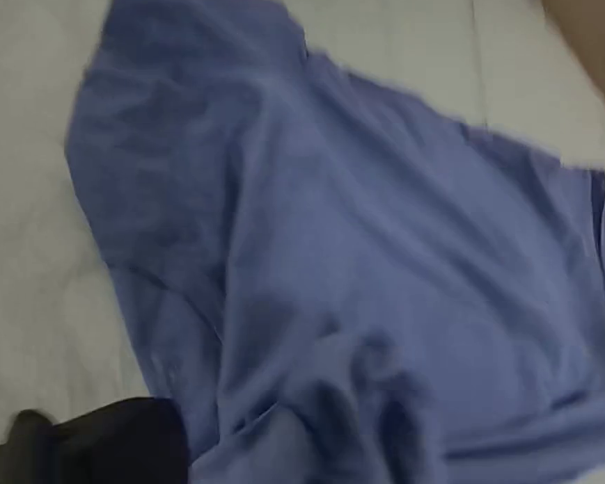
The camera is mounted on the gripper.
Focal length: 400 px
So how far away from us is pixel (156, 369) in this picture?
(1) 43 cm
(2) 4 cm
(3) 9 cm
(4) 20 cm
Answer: (4) 20 cm
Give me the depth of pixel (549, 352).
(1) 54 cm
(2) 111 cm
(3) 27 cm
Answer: (3) 27 cm
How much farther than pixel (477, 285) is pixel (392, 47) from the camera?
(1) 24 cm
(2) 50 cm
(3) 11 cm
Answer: (3) 11 cm
